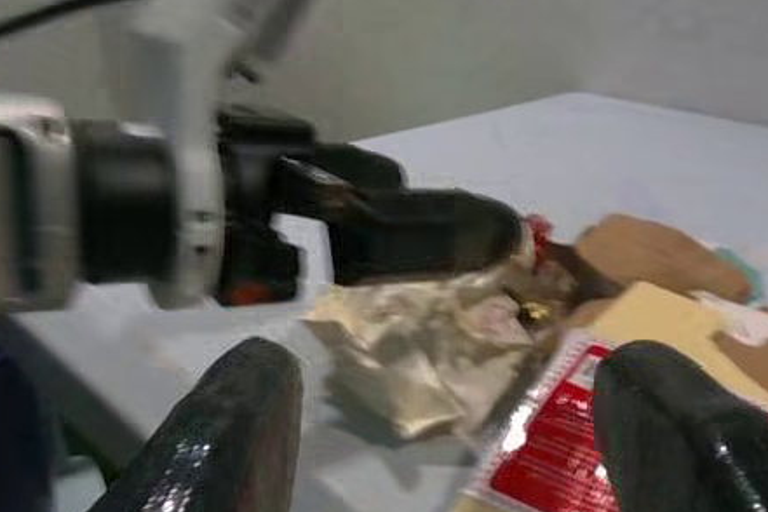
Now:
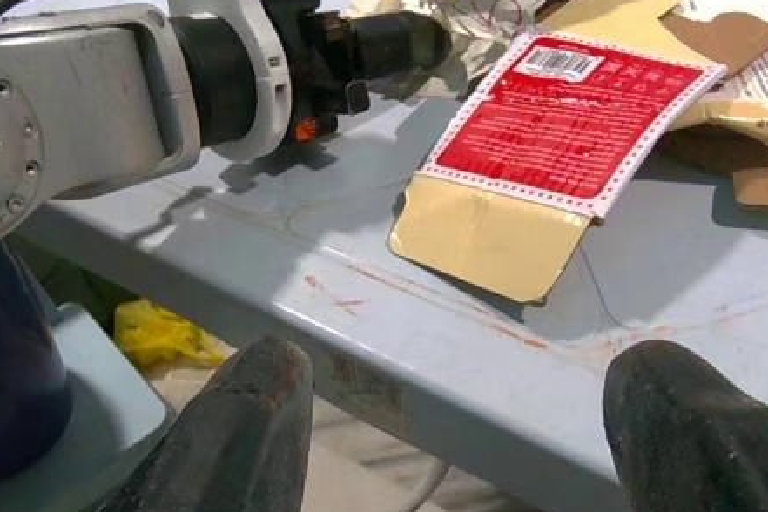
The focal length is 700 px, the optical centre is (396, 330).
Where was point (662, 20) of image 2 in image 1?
[717, 340]
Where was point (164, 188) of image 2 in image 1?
hidden
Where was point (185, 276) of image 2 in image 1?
hidden
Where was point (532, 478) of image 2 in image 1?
out of view
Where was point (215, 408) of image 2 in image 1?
on the gripper
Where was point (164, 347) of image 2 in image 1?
out of view
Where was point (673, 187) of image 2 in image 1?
out of view
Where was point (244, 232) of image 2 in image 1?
hidden
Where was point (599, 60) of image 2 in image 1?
hidden
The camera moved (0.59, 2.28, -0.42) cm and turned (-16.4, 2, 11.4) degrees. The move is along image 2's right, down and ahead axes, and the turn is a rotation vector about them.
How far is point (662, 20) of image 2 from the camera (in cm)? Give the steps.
In image 1: (717, 340)
Lens distortion: small
Without the rotation = (717, 340) rotated by (16.4, -2, -11.4) degrees = (678, 73)
Disparity in y = 73 - 20 = 53 px
Pixels from centre = 73 - 330 = -257 px
Depth = (focal length × move down - pixels from centre × move ahead) / disparity = (700 × 2.28 - (-257) × (-0.42)) / 53 = (1596 - 107.94) / 53 = 1488.06 / 53 = 28.1 cm
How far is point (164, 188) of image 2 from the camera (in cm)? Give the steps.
In image 1: hidden, so can't triangulate
Estimated depth ≈ 31.6 cm
